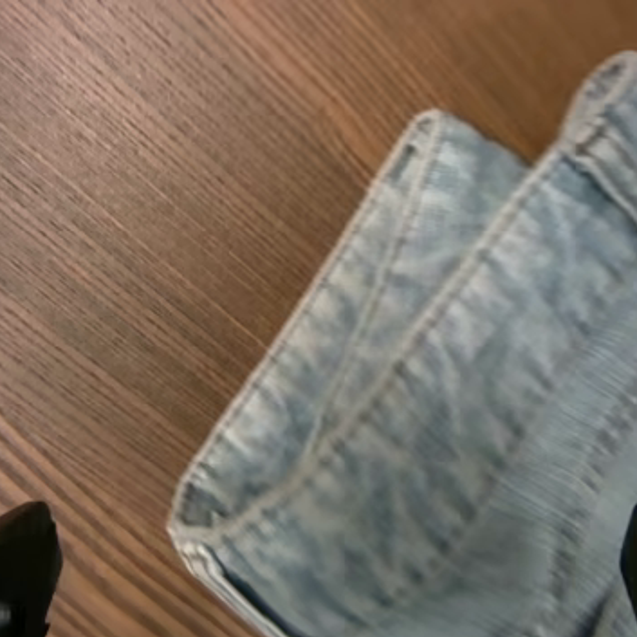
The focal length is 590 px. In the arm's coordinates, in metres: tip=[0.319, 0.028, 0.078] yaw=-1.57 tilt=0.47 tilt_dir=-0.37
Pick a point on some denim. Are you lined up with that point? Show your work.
Denim: at (587, 340)
Going straight down, the gripper lands at: (295, 438)
Gap right in the image ~ 0.076 m
Gap up in the image ~ 0.029 m
Image right, in the arm's axes = (cos(yaw), sin(yaw)) = (cos(-1.57), sin(-1.57)) = (0.001, -1.000)
Image up, in the arm's axes = (-sin(yaw), cos(yaw)) = (1.000, 0.001)
Move = gap right * image right + gap up * image up = 0.076 * (0.001, -1.000) + 0.029 * (1.000, 0.001) = (0.029, -0.076) m
Target = tip + move = (0.319, 0.028) + (0.029, -0.076) = (0.348, -0.048) m
Length of the move = sqrt(0.029**2 + (-0.076)**2) = 0.081 m
Lined up (within 0.02 m)? 0.081 >= 0.02, so no
